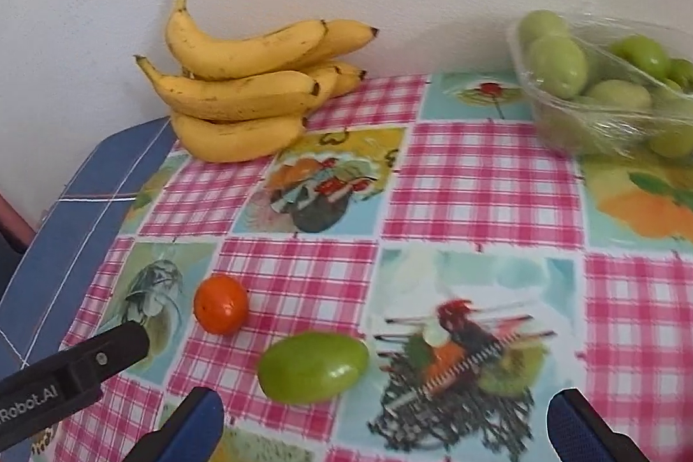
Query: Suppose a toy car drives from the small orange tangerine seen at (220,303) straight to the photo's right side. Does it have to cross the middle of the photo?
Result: Yes.
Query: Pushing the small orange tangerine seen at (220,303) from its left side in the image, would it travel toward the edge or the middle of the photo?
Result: The middle.
